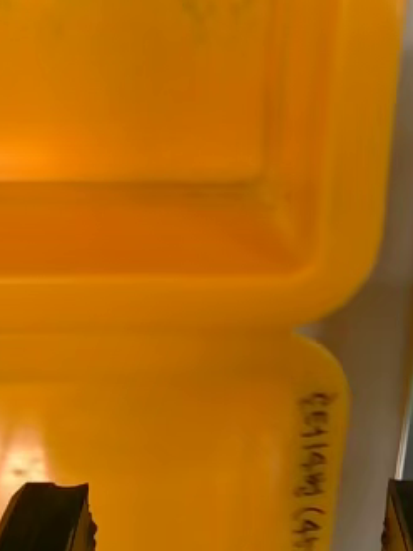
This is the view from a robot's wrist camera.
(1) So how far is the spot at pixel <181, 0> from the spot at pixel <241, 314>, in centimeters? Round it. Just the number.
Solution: 10
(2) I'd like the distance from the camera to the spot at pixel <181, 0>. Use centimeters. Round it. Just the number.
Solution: 20
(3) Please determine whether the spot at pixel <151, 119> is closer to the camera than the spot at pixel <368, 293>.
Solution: Yes.
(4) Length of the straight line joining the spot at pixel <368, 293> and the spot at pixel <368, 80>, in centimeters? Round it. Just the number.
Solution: 12
